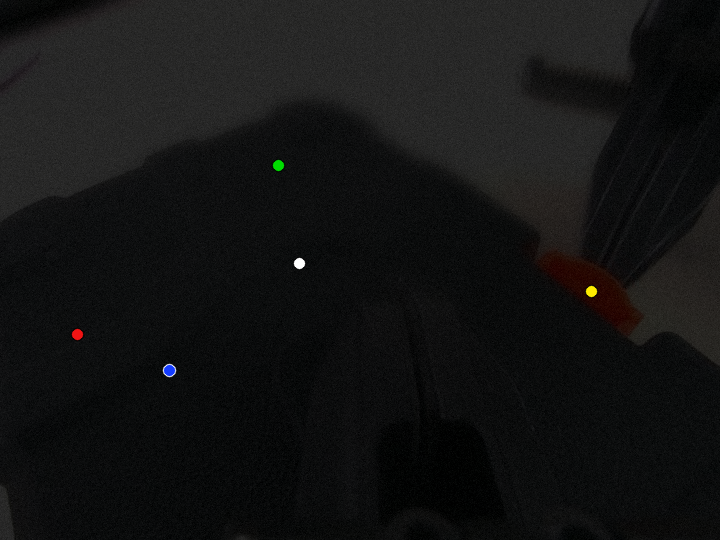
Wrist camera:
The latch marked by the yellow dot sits 11.4 cm from the camera.
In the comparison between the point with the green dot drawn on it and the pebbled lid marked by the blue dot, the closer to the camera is the pebbled lid marked by the blue dot.
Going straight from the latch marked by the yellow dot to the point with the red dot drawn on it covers 13.1 cm.
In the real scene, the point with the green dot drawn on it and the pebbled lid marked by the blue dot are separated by 7.9 cm, point to point.
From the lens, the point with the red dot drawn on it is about 11.0 cm away.
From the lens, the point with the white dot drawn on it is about 12.2 cm away.
